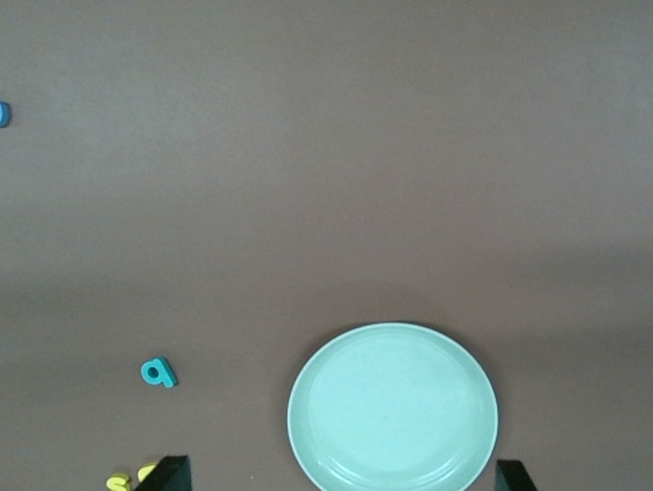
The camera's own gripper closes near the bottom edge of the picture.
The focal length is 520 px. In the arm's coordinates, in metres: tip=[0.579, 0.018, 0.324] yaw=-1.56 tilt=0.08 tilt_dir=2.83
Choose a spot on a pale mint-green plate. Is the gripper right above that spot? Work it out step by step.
Pale mint-green plate: pixel (393, 417)
Spot straight below the gripper: (375, 279)
Gap right in the picture ~ 0.015 m
Gap up in the picture ~ -0.138 m
Picture right, in the arm's axes = (cos(yaw), sin(yaw)) = (cos(-1.56), sin(-1.56)) = (0.011, -1.000)
Picture up, in the arm's axes = (-sin(yaw), cos(yaw)) = (1.000, 0.011)
Move = gap right * picture right + gap up * picture up = 0.015 * (0.011, -1.000) + (-0.138) * (1.000, 0.011) = (-0.138, -0.017) m
Target = tip + move = (0.579, 0.018) + (-0.138, -0.017) = (0.441, 0.001) m
Distance to move = sqrt((-0.138)**2 + (-0.017)**2) = 0.139 m
Lined up (within 0.02 m)? 0.139 >= 0.02, so no
